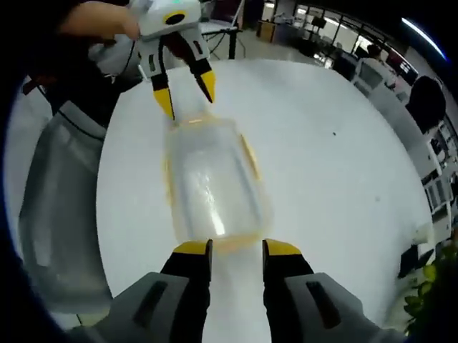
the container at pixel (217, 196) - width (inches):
6.2
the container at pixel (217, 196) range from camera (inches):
9.3
